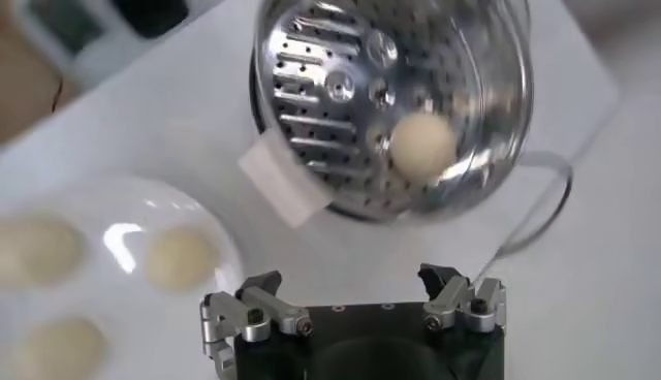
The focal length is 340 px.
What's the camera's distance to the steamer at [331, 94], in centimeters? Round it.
38
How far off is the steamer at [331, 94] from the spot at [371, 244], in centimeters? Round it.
26
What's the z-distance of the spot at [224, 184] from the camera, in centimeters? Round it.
48
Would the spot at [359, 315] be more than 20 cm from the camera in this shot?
no
